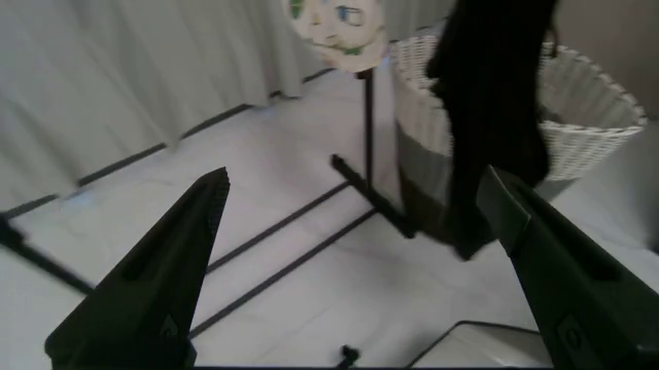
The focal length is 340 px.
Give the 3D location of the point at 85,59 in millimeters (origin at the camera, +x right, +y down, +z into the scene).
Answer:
(-737, -394, 1009)

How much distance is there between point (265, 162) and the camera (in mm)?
1205

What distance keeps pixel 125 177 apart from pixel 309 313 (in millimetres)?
857

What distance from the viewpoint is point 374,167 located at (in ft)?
3.797

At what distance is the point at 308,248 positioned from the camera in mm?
969

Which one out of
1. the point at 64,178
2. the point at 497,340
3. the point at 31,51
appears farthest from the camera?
the point at 64,178

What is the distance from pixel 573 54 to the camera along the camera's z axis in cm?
70.2

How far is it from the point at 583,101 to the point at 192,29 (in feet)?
3.804

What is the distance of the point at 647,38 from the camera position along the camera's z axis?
1104mm

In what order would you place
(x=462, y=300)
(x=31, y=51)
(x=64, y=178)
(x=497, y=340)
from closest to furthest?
(x=497, y=340) → (x=462, y=300) → (x=31, y=51) → (x=64, y=178)

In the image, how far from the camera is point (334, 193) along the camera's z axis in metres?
1.085

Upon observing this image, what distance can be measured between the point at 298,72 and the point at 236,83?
0.832 feet

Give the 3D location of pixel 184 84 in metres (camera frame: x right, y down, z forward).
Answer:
(-0.528, -0.383, 1.234)

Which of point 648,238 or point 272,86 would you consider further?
point 272,86

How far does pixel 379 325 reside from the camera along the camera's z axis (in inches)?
32.06

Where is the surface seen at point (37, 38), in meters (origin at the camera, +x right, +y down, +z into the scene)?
(-0.803, -0.415, 0.917)

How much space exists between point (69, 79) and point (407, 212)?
110.7cm

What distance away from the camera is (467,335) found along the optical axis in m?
0.545

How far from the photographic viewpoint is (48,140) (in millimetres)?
1075

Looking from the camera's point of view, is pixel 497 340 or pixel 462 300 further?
pixel 462 300

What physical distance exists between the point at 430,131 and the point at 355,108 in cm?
72.1

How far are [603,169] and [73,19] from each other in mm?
1663

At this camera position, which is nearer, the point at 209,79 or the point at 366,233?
the point at 366,233
